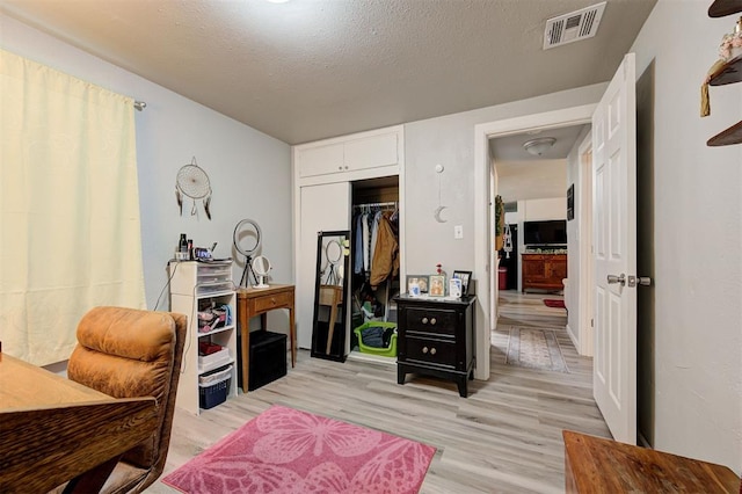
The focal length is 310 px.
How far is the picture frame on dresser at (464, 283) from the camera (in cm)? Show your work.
Edges: (462, 270), (462, 296)
Physical size ≈ 22.0 cm
Size in the image = 296 - 270 = 26 px
Distance from the camera = focal length · physical size / size in the image = 310 · 22.0 / 26 = 262.3 cm
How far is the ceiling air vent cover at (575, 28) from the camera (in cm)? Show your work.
Edges: (543, 48), (607, 2)
Physical size ≈ 42.0 cm
Size in the image = √((607 - 543)² + (48 - 2)²) = 79 px
Distance from the camera = focal length · physical size / size in the image = 310 · 42.0 / 79 = 164.8 cm
